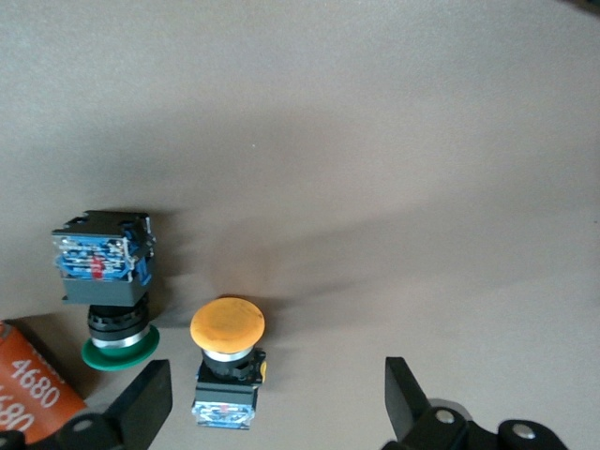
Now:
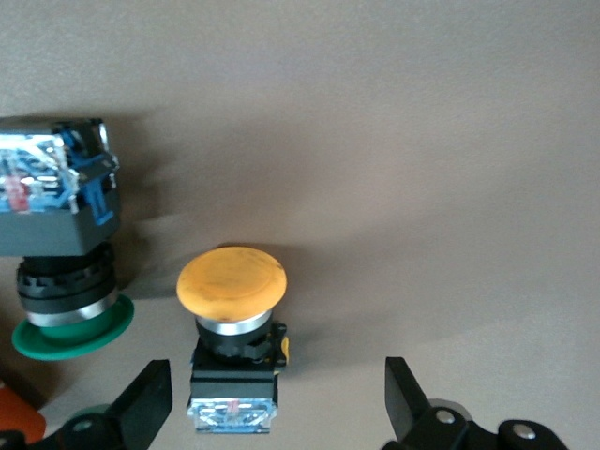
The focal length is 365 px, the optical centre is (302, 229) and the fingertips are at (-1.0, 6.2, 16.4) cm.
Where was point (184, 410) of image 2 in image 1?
[189, 408]
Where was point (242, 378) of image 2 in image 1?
[231, 390]
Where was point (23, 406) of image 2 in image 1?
[74, 397]
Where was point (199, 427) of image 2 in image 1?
[199, 422]
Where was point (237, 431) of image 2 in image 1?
[226, 426]
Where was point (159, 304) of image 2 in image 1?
[178, 332]
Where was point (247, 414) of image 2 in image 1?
[233, 415]
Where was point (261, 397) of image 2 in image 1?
[243, 404]
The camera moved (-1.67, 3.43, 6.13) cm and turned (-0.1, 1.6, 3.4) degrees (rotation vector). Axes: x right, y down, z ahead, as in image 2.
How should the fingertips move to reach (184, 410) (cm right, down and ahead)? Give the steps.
Same point in image 1: (189, 408)
Lens distortion: small
Without the rotation = (189, 408) rotated by (0.1, -1.6, -3.4) degrees = (189, 415)
Disparity in x = 189 - 184 = 5 px, too small to triangulate
Estimated depth ≈ 18.9 cm
Right of the camera ≈ -6.2 cm
Down from the camera ≈ 9.5 cm
From the fingertips = (right, down, depth) - fingertips = (-6.2, 9.5, 18.9) - (-1.0, 6.2, 16.4) = (-5.2, 3.3, 2.5) cm
Between the fingers? no
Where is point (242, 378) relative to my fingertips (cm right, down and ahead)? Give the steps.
Same point in image 1: (231, 390)
Lens distortion: small
Without the rotation = (231, 390) rotated by (0.1, -1.6, -3.4) degrees = (230, 394)
Disparity in y = 394 - 378 = 16 px
Pixels from centre = 394 - 229 = 165 px
Depth = (focal length * move down - pixels from centre * move ahead) / disparity = (365 * 3.43 - 165 * 6.13) / 16 = (1251.95 - 1011.45) / 16 = 240.5 / 16 = 15.0 cm
Right of the camera = (x - centre x) * depth / focal length = (242 - 302) * 15.0 / 365 = -2.5 cm
Down from the camera = (y - centre y) * depth / focal length = (378 - 229) * 15.0 / 365 = 6.1 cm
From the fingertips = (right, down, depth) - fingertips = (-2.5, 6.1, 15.0) - (-1.0, 6.2, 16.4) = (-1.5, -0.1, -1.4) cm
Between the fingers? yes
